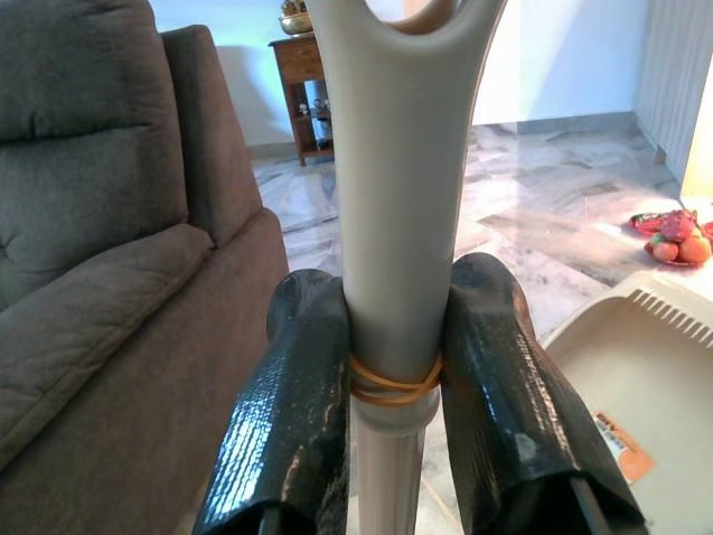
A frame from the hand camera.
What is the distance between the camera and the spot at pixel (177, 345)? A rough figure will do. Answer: Depth: 78 centimeters.
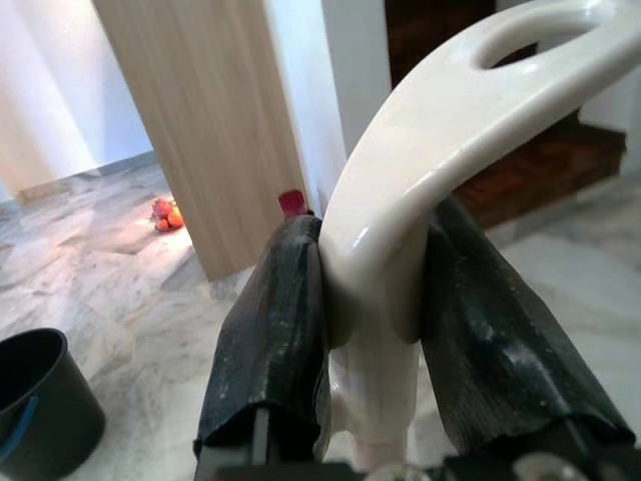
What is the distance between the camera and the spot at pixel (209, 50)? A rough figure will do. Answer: Depth: 117 centimeters.
